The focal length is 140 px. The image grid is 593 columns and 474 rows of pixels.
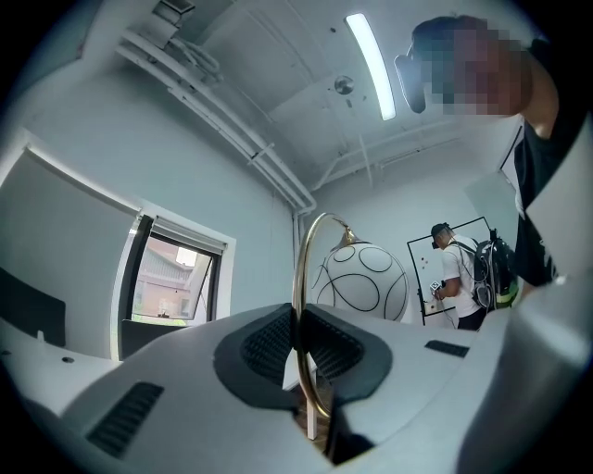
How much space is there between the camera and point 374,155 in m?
2.06

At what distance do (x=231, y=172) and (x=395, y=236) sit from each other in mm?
2295

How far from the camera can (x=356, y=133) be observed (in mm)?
1859

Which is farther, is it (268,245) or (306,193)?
(306,193)

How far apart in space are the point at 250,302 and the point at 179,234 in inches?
34.61

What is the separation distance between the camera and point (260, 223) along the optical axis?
5.479 ft

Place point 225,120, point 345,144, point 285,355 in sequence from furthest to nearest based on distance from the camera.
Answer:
1. point 345,144
2. point 225,120
3. point 285,355

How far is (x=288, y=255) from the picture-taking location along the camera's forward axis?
2.02m

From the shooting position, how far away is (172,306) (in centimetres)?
100.9

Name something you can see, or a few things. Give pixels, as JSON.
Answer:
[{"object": "backpack", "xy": [501, 268]}]

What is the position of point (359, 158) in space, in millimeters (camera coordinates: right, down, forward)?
(1136, -1410, 2201)

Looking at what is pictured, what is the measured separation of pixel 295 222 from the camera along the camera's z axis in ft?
7.84

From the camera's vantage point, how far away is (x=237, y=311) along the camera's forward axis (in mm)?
1075

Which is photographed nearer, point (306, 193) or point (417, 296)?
point (417, 296)

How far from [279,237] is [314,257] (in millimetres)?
707

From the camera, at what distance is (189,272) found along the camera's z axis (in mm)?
1089

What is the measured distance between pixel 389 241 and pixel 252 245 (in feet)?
5.99

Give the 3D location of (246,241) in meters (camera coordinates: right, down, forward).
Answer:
(-0.506, 0.044, 1.403)
